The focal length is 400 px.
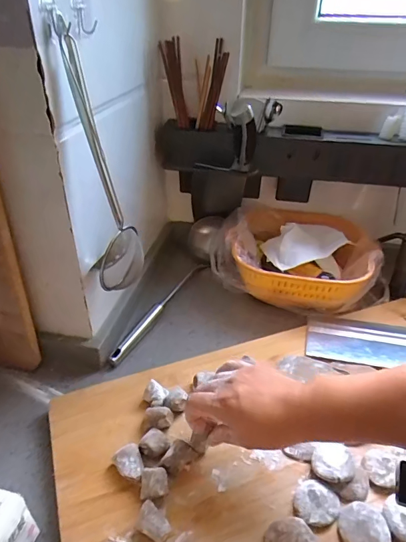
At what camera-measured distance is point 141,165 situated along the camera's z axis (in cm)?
70.4

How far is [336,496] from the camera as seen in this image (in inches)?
15.32

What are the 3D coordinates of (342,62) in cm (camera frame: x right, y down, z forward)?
(25.8, -38.6, 74.1)

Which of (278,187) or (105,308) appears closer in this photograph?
(105,308)

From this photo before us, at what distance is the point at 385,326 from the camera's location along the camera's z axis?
23.82 inches

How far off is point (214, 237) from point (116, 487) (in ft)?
1.498

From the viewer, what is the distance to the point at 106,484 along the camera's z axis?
402 millimetres

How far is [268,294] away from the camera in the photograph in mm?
636

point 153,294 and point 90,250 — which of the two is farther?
point 153,294

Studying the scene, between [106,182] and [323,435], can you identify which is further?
[106,182]

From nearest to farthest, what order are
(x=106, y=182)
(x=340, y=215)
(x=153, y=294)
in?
(x=106, y=182) < (x=153, y=294) < (x=340, y=215)

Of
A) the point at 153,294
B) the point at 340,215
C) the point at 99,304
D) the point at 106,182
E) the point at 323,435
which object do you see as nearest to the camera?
the point at 323,435

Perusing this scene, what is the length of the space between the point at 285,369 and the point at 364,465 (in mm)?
148

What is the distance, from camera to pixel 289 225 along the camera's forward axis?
0.706 meters

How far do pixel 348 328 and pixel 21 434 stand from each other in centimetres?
46.4

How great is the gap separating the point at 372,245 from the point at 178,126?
1.306 ft

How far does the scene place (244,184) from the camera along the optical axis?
2.307 ft

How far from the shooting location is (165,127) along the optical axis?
0.714m

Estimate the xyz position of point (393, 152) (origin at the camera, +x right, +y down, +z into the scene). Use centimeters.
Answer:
(30.6, -18.9, 64.1)

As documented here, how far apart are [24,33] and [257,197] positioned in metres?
0.478

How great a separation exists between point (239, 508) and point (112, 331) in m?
0.304

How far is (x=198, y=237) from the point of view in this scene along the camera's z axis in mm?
789

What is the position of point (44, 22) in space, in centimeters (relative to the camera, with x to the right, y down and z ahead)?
(-14.3, -22.4, 36.0)
